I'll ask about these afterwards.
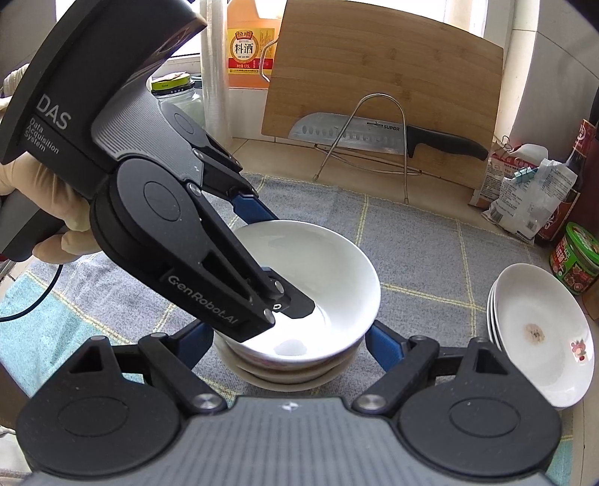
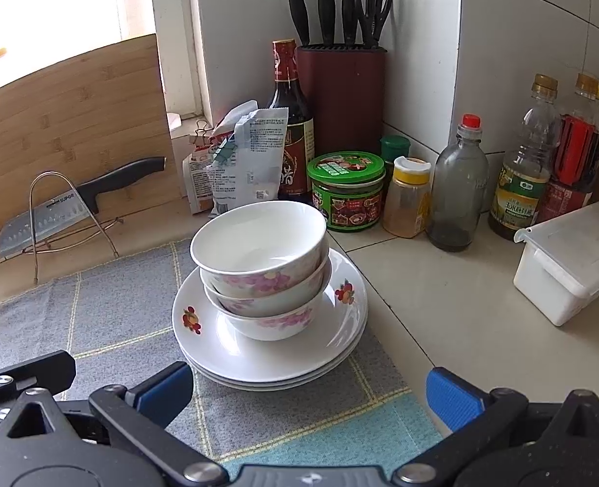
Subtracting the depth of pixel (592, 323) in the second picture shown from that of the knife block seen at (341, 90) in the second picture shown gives 6.1 inches.
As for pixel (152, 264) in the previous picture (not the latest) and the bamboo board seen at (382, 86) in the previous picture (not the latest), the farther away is the bamboo board seen at (382, 86) in the previous picture (not the latest).
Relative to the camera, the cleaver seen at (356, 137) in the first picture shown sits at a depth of 14.2 inches.
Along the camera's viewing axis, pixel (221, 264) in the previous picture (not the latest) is 3.9 inches out.
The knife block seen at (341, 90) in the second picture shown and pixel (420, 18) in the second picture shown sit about 6.1 inches from each other.
